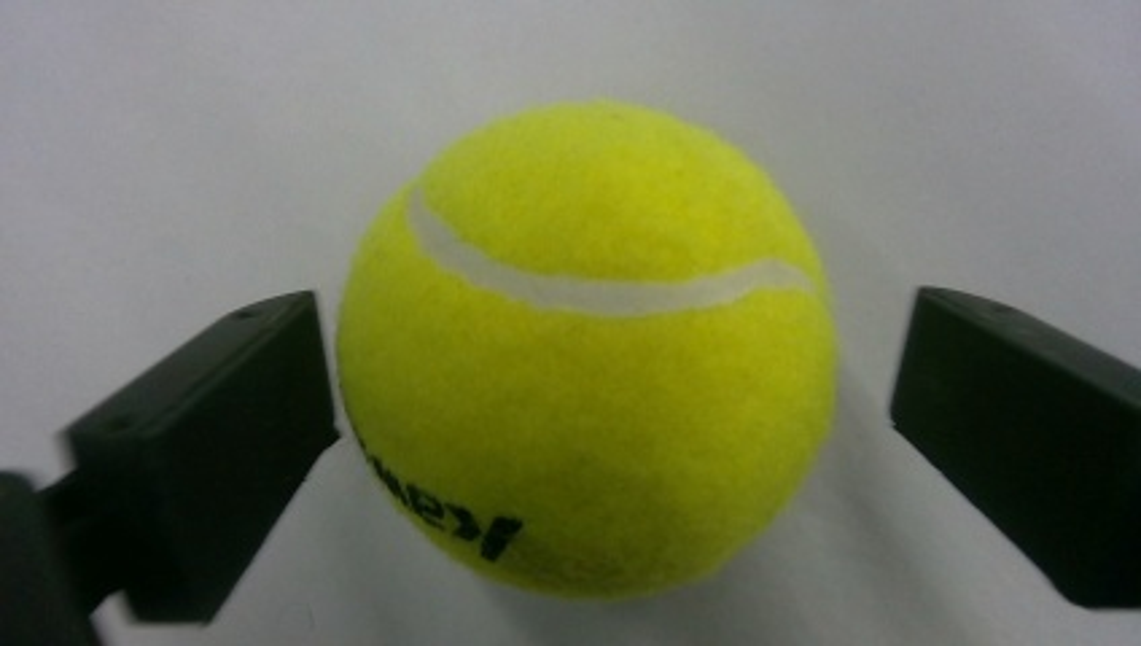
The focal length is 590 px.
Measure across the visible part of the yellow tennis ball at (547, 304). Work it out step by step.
Physical size ≈ 5.7 cm
Opposite edges: (426, 174), (758, 531)
Size in pixels = sqrt((758 - 426)^2 + (531 - 174)^2) = 488 px
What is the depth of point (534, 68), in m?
0.121
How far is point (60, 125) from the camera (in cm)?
12.4
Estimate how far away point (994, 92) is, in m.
0.119
